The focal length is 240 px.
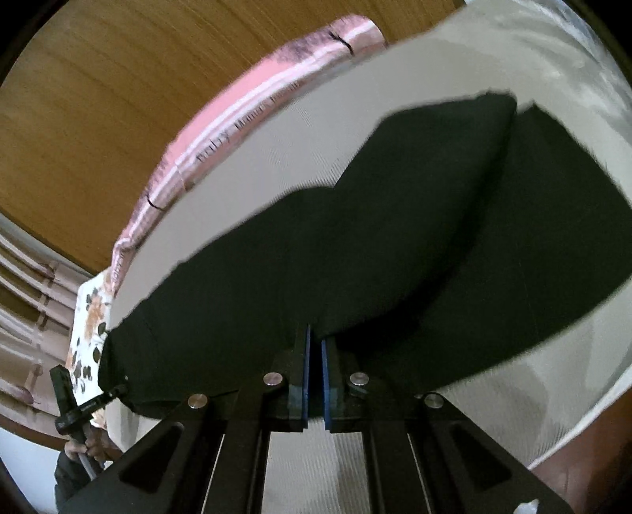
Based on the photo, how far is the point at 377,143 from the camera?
191 millimetres

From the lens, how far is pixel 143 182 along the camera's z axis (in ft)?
2.118

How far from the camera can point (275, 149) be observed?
0.357 meters

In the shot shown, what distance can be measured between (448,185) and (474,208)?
2.5cm

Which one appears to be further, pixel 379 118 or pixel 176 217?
pixel 176 217

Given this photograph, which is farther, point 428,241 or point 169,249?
point 169,249

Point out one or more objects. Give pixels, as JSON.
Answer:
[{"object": "pants", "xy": [355, 257]}]

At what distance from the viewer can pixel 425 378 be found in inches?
4.74

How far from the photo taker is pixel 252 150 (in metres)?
0.408

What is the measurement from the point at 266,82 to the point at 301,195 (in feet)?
1.091

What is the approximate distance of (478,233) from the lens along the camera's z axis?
13.5 cm

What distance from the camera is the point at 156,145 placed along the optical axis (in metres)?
0.558

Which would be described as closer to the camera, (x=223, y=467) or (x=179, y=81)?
(x=223, y=467)

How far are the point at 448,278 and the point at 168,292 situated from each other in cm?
34.5

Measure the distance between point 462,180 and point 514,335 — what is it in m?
0.102

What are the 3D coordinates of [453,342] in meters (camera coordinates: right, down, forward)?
(0.080, 0.042, 0.121)

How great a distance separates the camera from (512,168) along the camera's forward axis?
13.1cm

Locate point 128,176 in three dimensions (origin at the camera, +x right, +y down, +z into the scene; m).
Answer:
(-0.635, -0.316, 0.601)
